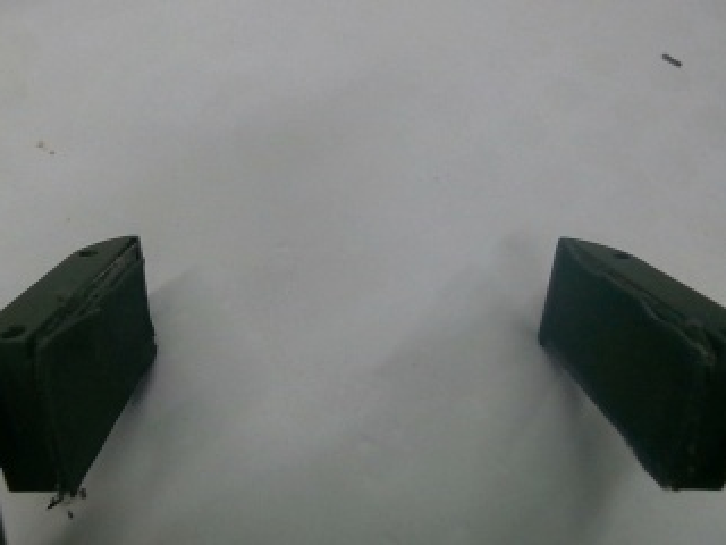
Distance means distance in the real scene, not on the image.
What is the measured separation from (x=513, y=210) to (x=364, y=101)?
47mm

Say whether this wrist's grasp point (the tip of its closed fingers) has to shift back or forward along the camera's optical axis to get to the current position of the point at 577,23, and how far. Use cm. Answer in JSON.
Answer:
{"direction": "forward", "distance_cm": 3.6}

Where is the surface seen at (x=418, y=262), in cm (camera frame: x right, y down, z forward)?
(1.2, -0.2, 11.1)

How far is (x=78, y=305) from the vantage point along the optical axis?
6.7 cm

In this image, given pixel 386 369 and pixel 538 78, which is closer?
pixel 386 369

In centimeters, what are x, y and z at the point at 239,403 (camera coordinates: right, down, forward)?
(-2.4, 2.6, 9.5)

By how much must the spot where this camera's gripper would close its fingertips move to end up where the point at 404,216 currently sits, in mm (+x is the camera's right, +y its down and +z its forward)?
(11, -15, 4)

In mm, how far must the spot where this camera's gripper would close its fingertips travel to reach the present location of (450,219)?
26

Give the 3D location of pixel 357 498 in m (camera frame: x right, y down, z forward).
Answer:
(-0.001, 0.042, 0.091)

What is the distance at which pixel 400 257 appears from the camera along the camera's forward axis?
0.111 m

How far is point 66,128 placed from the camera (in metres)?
0.116

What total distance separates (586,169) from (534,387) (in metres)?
0.058

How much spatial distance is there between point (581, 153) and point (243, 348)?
96 millimetres

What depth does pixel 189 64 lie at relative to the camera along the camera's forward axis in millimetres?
128

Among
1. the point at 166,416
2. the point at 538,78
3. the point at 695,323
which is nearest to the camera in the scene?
the point at 695,323

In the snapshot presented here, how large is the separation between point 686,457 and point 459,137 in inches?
3.34

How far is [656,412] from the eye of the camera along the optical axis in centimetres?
7.1

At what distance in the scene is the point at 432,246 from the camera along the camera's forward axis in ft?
0.372

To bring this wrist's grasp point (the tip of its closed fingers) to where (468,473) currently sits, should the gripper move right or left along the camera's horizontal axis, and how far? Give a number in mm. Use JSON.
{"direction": "right", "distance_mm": 21}

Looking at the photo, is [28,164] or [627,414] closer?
[627,414]

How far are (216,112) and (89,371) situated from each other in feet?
0.255

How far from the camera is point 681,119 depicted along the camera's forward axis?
5.38 inches

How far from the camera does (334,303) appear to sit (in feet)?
0.346

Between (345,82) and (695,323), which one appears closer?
(695,323)

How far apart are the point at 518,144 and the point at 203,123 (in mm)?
80

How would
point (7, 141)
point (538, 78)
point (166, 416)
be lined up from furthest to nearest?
point (538, 78)
point (7, 141)
point (166, 416)

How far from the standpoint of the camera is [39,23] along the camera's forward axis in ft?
0.424
